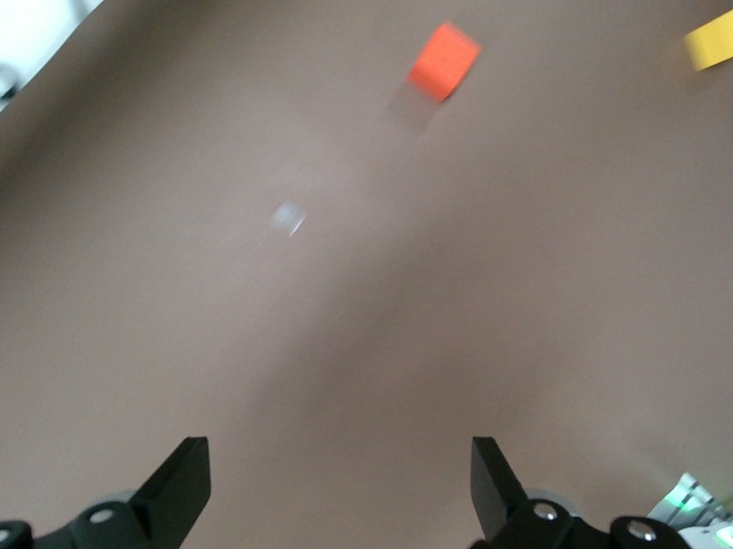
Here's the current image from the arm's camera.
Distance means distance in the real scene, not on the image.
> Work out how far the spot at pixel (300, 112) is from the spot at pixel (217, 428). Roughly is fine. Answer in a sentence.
The distance is about 0.37m.
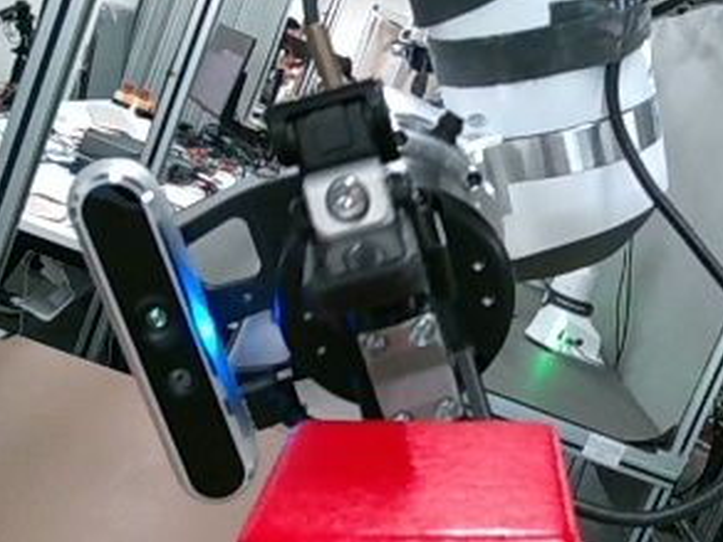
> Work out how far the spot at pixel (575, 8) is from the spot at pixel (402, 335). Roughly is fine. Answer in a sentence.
The distance is about 0.18m.
